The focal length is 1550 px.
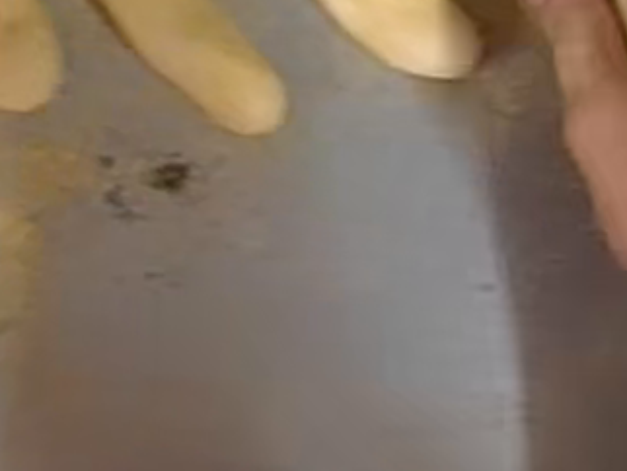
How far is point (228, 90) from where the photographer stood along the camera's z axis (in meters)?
0.499

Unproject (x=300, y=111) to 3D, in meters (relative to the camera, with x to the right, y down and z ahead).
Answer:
(-0.004, -0.042, 0.520)

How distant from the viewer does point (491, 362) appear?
51.5 cm

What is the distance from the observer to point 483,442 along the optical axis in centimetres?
51.3

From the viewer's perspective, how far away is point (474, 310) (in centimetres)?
51.6

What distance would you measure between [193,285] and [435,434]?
0.308 ft

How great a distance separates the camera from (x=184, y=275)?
0.512m

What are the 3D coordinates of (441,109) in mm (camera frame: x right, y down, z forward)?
(43, -42, 518)

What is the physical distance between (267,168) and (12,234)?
86 mm

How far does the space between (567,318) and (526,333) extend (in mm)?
14

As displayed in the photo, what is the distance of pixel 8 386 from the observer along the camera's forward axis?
503 mm

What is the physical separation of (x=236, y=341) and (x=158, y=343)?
1.01 inches

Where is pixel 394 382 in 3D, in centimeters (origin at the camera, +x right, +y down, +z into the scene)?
(2.7, 4.9, 51.6)

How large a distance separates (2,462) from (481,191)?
0.588ft

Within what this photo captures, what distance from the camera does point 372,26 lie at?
0.504 metres

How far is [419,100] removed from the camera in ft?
1.705

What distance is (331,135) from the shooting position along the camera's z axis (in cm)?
51.8

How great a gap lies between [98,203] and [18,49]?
0.056 m
